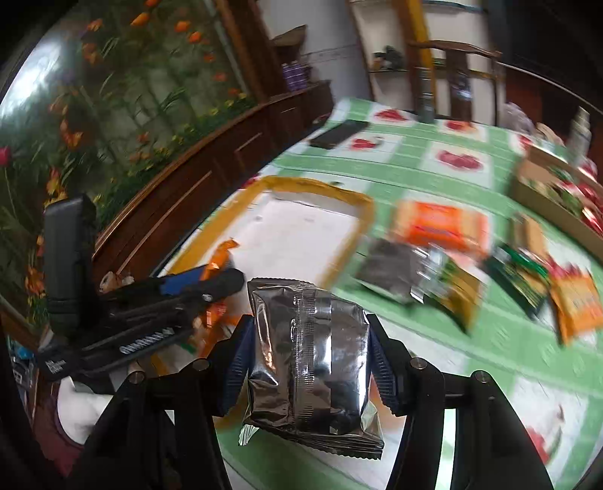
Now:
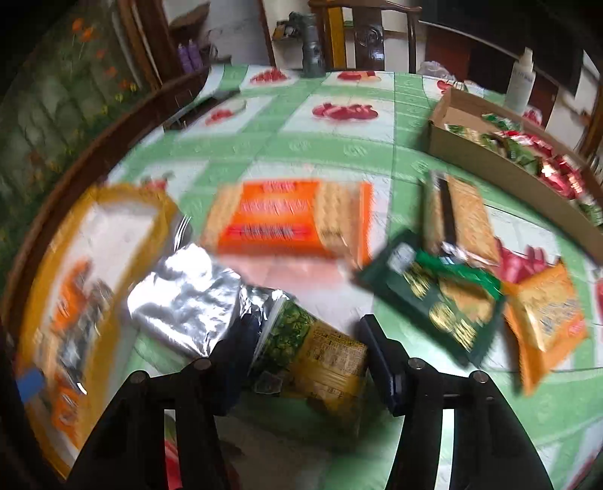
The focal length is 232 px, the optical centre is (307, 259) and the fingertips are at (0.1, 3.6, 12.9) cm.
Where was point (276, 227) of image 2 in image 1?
[440, 230]
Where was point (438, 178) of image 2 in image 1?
[521, 216]
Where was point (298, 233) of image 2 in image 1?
[453, 234]
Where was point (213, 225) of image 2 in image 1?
[403, 224]
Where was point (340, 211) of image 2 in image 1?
[471, 226]
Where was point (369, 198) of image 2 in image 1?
[484, 223]
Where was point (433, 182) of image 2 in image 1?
[517, 218]
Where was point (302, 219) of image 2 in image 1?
[454, 227]
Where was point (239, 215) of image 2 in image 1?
[420, 220]
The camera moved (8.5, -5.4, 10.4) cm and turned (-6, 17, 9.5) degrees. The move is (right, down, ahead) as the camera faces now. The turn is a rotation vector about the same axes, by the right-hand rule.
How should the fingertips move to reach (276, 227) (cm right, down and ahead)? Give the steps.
Match in image 1: (440, 230)
Lens distortion: too large to triangulate
Depth by eye ≈ 14.1 cm
Right of the camera = (x - centre x) · depth / focal length = (276 - 307) · 14.1 / 232 = -1.9 cm
Down from the camera = (y - centre y) · depth / focal length = (227 - 259) · 14.1 / 232 = -1.9 cm
From the fingertips = (right, down, depth) - fingertips = (-1.9, -1.9, 14.1) - (0.1, 3.6, 12.9) = (-2.0, -5.5, 1.2) cm
Would the fingertips close on that exact spot? no
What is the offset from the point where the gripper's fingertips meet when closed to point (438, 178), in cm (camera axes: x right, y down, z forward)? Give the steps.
Match in image 1: (521, 216)
Lens distortion: too large to triangulate
Depth by eye ≈ 14.7 cm
Right of the camera ≈ 9.8 cm
Down from the camera ≈ -6.1 cm
From the fingertips = (right, down, depth) - fingertips = (9.8, -6.1, 14.7) - (0.1, 3.6, 12.9) = (9.7, -9.7, 1.8) cm
Would the fingertips close on that exact spot? no
